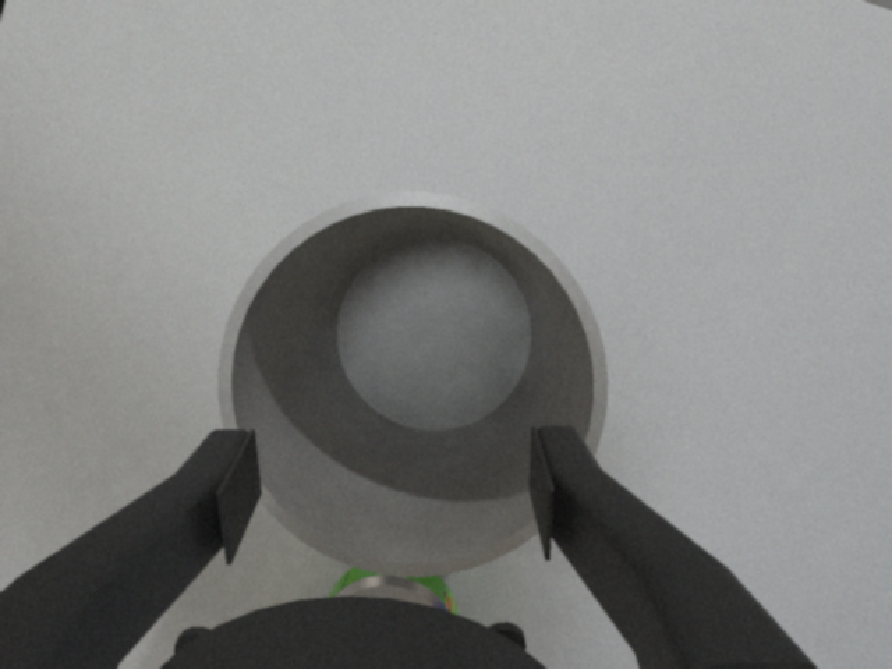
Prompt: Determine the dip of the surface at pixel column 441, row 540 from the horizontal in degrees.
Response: 90 deg

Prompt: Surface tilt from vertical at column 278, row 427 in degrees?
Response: 1 deg

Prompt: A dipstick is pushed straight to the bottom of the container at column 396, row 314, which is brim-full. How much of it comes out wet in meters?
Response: 0.17 m

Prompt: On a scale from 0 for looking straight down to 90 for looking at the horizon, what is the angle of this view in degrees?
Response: 7 deg

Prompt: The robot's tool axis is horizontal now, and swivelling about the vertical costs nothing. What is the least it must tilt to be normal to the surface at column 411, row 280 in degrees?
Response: 90 deg

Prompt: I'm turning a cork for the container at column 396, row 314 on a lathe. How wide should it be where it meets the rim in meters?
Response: 0.13 m

